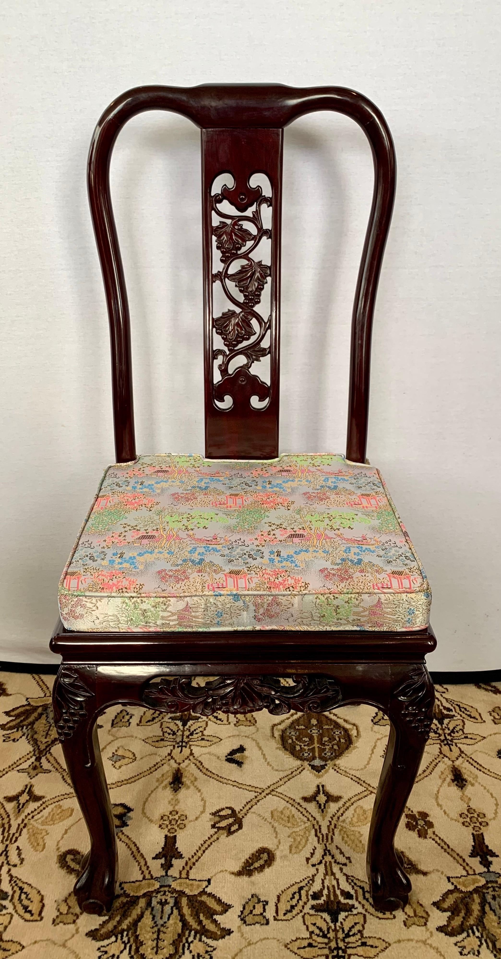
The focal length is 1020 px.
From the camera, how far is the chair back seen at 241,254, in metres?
approximately 1.503 metres
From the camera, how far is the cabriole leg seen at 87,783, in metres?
approximately 1.357 metres
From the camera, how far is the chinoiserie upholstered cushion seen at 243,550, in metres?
approximately 1.324 metres
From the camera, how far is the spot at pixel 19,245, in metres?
approximately 1.622 metres
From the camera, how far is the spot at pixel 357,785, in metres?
approximately 1.643 metres
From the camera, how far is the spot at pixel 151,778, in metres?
approximately 1.660 metres
